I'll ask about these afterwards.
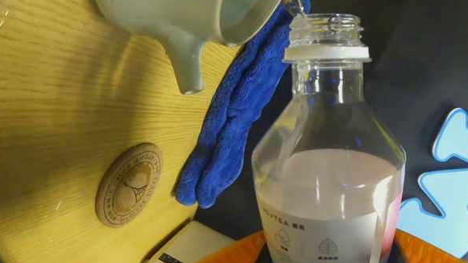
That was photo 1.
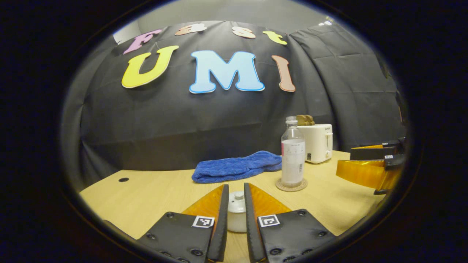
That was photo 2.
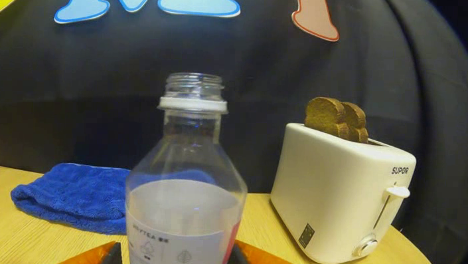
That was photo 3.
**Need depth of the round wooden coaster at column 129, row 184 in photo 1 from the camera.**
20.5 cm

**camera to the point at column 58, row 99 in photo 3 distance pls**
27.6 cm

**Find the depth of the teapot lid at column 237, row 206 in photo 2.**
12.9 cm

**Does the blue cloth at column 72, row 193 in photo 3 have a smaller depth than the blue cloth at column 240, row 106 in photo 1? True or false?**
True

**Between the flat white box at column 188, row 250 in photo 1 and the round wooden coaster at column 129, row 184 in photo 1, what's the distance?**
18.2 cm

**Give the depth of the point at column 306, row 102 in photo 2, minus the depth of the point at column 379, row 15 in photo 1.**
31.1 cm

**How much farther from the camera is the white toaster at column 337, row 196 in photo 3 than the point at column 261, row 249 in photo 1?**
6.5 cm

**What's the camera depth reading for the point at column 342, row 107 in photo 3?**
23.5 cm

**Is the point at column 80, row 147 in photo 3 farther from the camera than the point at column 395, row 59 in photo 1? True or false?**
False

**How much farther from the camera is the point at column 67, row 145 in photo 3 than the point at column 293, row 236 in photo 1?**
21.6 cm

